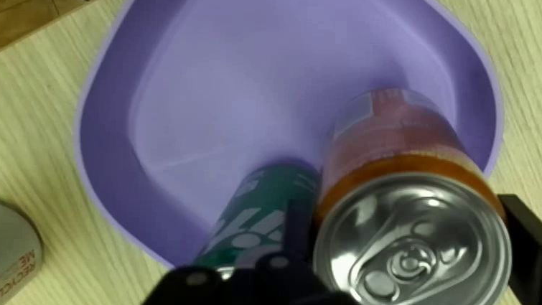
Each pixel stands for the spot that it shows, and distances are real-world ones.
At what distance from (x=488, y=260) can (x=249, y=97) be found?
0.17 meters

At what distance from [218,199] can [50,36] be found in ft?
0.40

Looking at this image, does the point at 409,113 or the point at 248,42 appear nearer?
the point at 409,113

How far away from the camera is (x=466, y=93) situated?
0.813 feet

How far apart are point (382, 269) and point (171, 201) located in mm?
173

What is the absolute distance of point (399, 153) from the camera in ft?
0.47

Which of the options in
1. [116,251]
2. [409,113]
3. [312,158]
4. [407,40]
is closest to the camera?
[409,113]

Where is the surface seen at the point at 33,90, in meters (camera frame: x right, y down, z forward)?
(-0.127, -0.033, 0.294)

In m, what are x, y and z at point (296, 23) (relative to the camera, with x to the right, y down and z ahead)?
(0.013, -0.064, 0.262)

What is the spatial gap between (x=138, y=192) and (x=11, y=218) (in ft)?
0.25

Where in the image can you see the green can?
[251,215]

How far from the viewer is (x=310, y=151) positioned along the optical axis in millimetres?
279

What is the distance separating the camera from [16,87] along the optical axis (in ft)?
0.97

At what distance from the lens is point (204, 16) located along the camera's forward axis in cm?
26.9

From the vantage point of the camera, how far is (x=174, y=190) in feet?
0.97

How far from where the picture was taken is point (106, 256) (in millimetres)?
317

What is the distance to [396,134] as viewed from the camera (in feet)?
0.53
